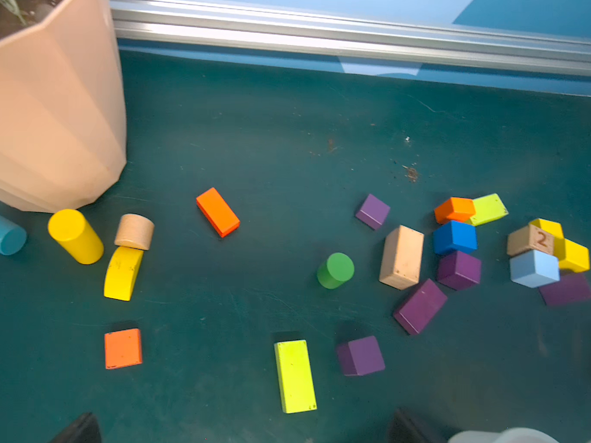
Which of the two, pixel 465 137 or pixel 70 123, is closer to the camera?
pixel 70 123

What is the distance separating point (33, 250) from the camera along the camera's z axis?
24.9 cm

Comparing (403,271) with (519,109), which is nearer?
(403,271)

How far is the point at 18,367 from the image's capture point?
0.682ft

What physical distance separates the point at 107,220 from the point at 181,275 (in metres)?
0.100

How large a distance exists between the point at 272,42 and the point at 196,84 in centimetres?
11.0

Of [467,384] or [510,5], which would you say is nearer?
[467,384]

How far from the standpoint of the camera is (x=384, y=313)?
1.111 ft

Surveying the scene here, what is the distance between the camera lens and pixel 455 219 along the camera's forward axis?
0.396 m

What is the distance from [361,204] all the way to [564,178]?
13.17 inches

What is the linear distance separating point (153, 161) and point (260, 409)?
27.9 cm

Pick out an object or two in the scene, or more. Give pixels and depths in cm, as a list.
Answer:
- flowerpot (12, 119): 16.1 cm

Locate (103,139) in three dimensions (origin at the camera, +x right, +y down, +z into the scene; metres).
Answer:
(-0.169, -0.067, 0.237)

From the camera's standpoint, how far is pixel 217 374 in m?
0.258

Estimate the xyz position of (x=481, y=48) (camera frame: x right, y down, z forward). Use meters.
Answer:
(0.238, -0.211, 0.460)

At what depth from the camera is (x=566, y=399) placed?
0.363 meters

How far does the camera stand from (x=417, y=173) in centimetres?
43.9

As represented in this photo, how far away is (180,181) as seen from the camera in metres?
0.329
